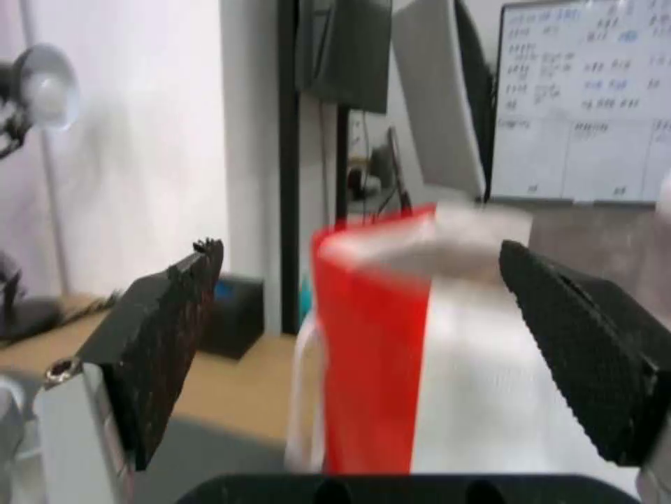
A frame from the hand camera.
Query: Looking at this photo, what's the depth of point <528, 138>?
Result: 234.4 centimetres
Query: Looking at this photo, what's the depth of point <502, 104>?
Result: 236.1 centimetres
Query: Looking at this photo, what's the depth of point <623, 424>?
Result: 7.3 centimetres
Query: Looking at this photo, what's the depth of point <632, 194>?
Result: 222.8 centimetres
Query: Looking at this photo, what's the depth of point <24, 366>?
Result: 63.4 centimetres
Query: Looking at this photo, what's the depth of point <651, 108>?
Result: 213.9 centimetres
